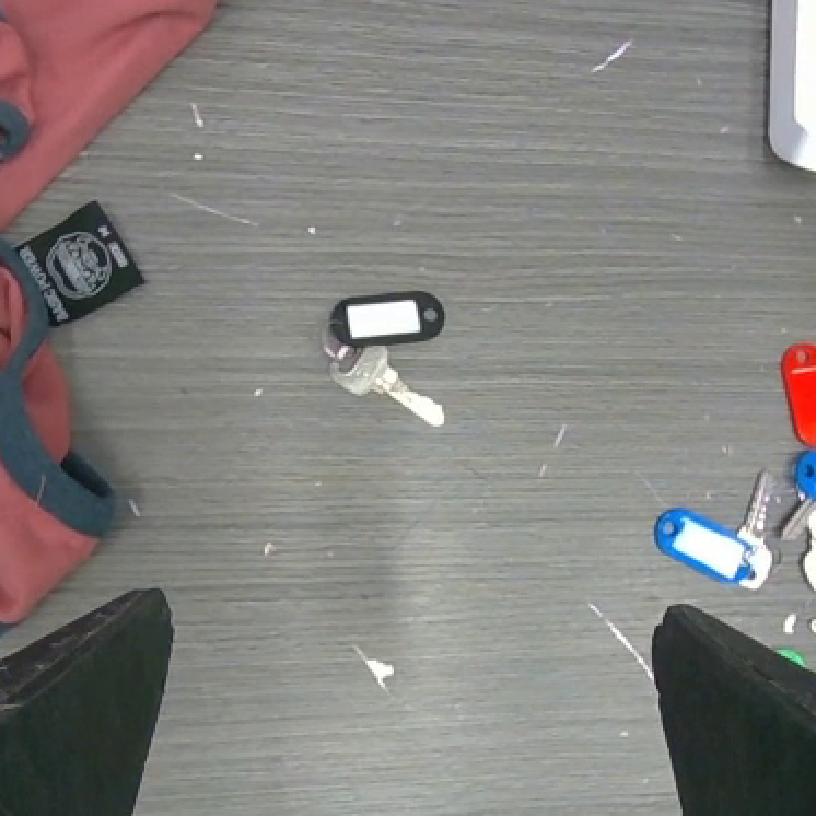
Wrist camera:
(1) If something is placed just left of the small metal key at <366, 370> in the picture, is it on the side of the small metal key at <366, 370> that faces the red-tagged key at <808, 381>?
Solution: no
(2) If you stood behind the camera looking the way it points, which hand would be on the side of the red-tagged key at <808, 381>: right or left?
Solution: right
